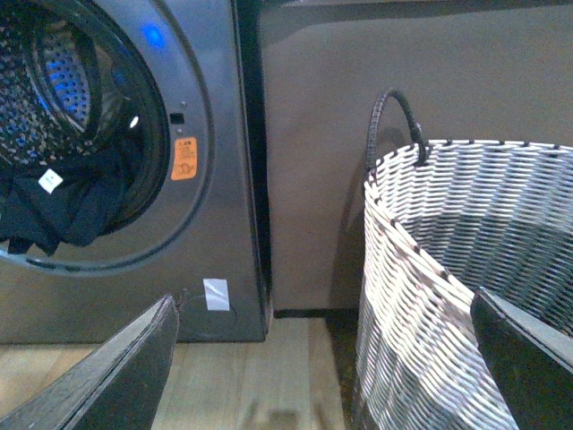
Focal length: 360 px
Can you tell how far the spot at (539, 52) is from the camera?
1: 116.6 cm
2: 67.9 cm
3: 39.6 cm
=> 3
Range to the spot at (233, 385)?
1: 689.7 cm
2: 64.9 cm
3: 142.7 cm
4: 313.7 cm
=> 2
What's the distance from my viewpoint to the spot at (515, 191)?
1: 15.2 cm
2: 26.7 cm
3: 46.7 cm
=> 3
How far into the scene is the spot at (260, 203), counting from the camera?
1: 23.4 cm
2: 51.7 cm
3: 34.8 cm
=> 2
If you measured from the camera, how much farther would the spot at (529, 189) be than the spot at (96, 379)?
1: 39.7 cm
2: 76.7 cm
3: 20.6 cm
=> 1
For this image, determine the depth of the spot at (484, 105).
1: 42.7 cm
2: 74.4 cm
=> 1
Estimate how far the spot at (96, 379) lies from the spot at (484, 105) in the physical scene.
1: 84.8 cm
2: 48.3 cm
3: 148.9 cm
=> 2
